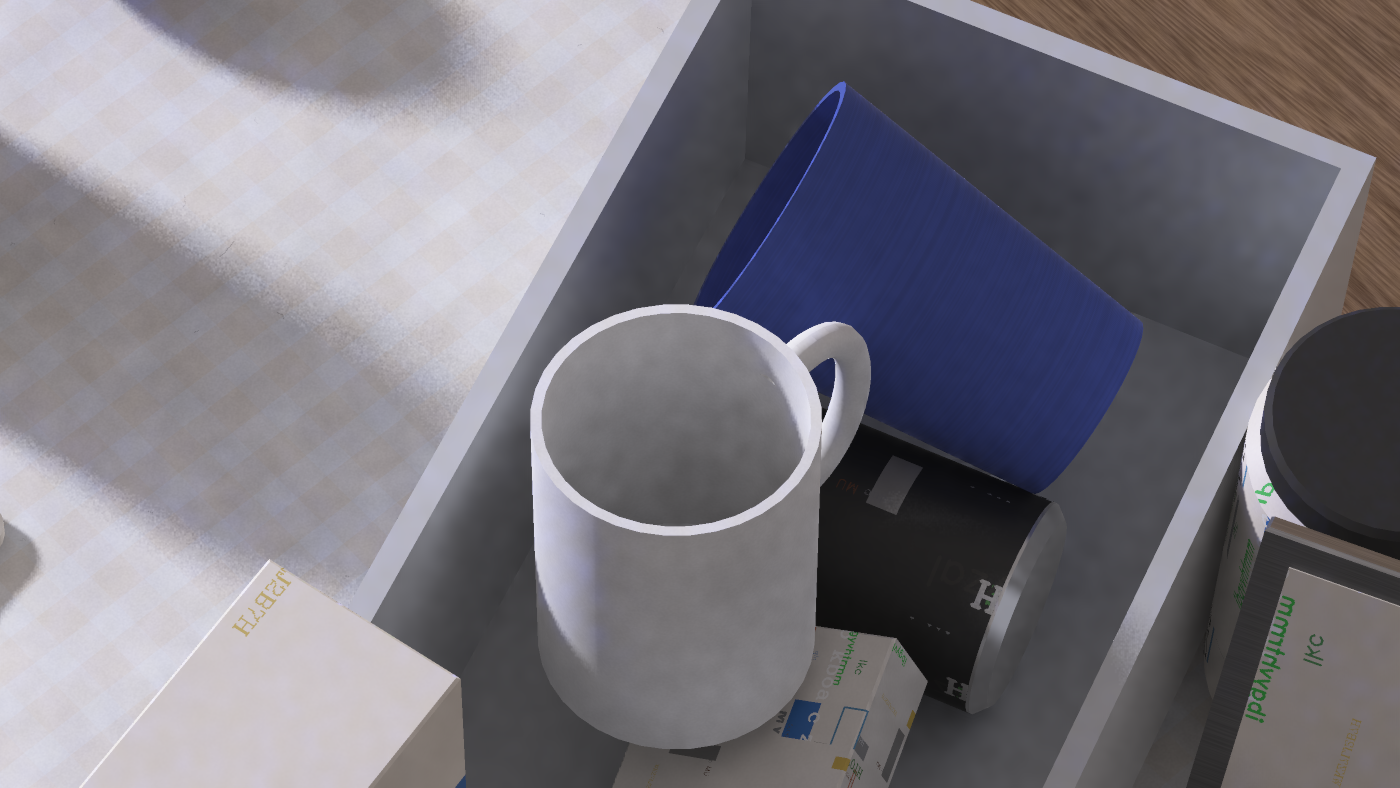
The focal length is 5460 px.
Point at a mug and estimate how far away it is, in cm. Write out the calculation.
Pixel: (684, 458)
Endpoints: (659, 747), (711, 308)
Size in the image = √((711 − 659)² + (747 − 308)²) = 442 px
Physical size ≈ 12.6 cm
Distance from the camera = focal length × physical size / size in the image = 5460 × 12.6 / 442 = 155.6 cm
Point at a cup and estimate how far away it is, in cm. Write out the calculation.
Pixel: (926, 295)
Endpoints: (867, 400), (993, 203)
Size in the image = √((993 − 867)² + (400 − 203)²) = 234 px
Physical size ≈ 6.7 cm
Distance from the camera = focal length × physical size / size in the image = 5460 × 6.7 / 234 = 156.3 cm
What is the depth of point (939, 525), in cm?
155.7
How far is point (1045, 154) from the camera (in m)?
1.622
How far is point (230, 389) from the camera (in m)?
1.657
